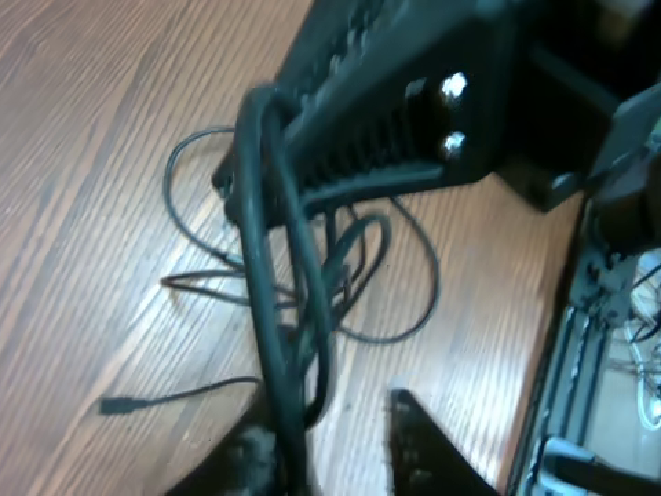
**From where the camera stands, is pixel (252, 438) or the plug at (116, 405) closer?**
Pixel (252, 438).

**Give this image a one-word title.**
Cable

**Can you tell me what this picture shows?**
A dark gripper is holding loops of a black cable above a brown wood-grain surface.

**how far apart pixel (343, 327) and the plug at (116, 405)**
19.9 centimetres.

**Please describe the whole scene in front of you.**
A dark gripper reaches in from the upper right and holds a bundle of thin black cable, with loose loops spreading over a brown wood-grain surface. One end of the cable, with a small dark connector, lies toward the lower left. Along the right side there is a dark frame-like structure with some pale, thin wires beyond it, and blurry dark shapes stick up at the bottom edge.

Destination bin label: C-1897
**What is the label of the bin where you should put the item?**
Bin C-1897

